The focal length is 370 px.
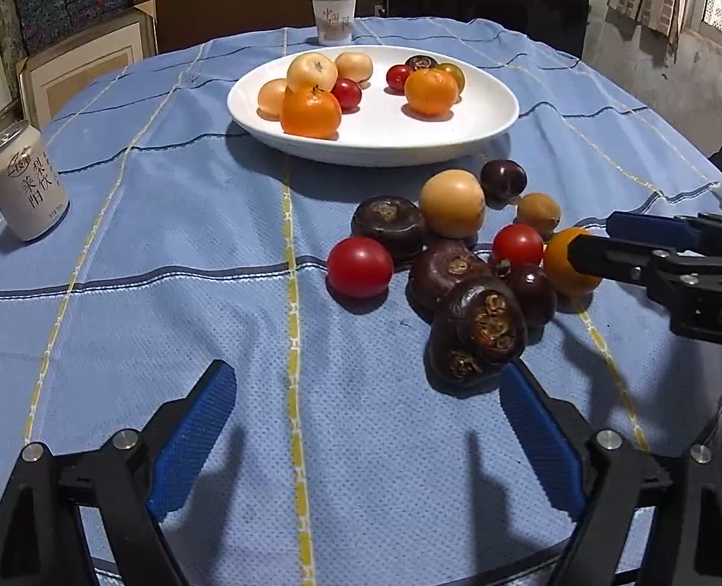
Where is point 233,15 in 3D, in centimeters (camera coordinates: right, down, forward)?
(-46.9, -98.7, 97.2)

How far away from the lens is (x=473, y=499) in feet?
0.405

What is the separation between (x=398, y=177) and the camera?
0.249 m

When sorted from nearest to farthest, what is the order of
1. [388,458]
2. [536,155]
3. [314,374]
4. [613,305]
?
[388,458]
[314,374]
[613,305]
[536,155]

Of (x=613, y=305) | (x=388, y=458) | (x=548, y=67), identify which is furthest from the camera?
(x=548, y=67)

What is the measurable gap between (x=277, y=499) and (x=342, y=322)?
0.088m

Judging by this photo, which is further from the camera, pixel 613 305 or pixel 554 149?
pixel 554 149

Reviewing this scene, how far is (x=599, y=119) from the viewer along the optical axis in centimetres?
33.9

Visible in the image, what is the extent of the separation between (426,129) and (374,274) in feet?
0.577

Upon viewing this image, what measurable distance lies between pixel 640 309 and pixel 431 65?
314mm

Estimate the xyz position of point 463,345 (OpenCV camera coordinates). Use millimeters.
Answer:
(41, 21, 142)

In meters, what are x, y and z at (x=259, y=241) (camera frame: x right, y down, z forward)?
(-0.060, -0.030, 0.210)

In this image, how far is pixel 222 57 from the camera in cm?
46.2

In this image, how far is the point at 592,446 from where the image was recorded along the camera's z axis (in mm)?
67

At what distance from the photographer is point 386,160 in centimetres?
22.0

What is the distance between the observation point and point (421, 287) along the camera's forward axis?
0.173 m

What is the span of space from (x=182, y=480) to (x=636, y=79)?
6.281 ft

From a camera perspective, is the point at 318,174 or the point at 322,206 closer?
the point at 322,206

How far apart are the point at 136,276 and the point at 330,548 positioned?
0.181m

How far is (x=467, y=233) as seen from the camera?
0.198 m

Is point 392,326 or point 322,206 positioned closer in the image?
point 392,326

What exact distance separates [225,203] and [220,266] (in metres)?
0.056

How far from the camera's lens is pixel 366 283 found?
17.1 cm
